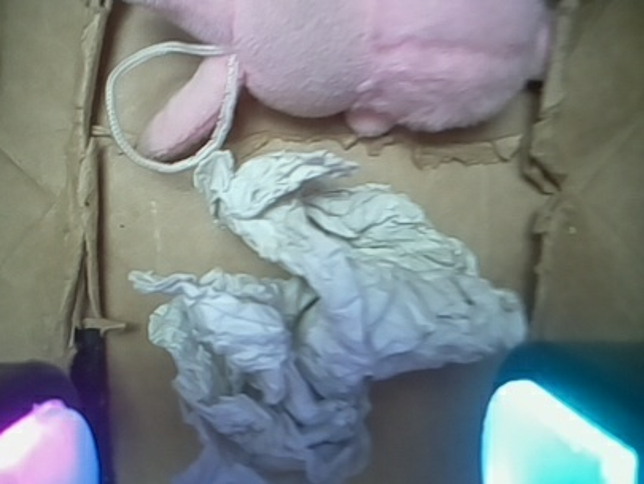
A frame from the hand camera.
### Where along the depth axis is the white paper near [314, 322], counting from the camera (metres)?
About 0.093 m from the camera.

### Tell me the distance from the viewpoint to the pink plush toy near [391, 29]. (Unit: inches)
That's 3.7 in.

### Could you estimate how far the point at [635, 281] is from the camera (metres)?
That's 0.131 m.

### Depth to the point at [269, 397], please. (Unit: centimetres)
I'd say 8.9 cm.

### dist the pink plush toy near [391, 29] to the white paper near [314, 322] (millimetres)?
Estimated: 54 mm.

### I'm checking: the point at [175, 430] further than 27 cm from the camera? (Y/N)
N

